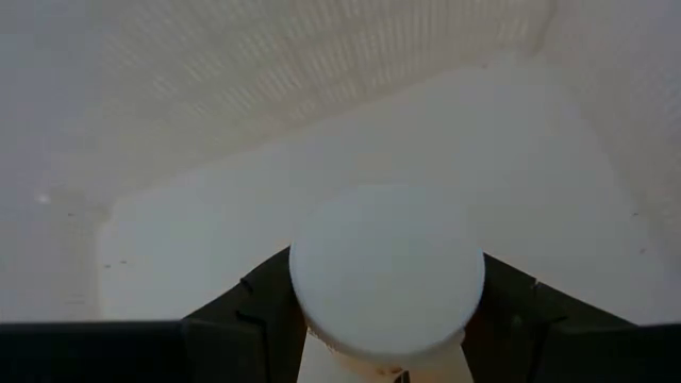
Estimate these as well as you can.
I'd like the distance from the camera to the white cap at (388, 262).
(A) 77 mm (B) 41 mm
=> A
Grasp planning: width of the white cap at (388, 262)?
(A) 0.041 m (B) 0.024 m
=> A
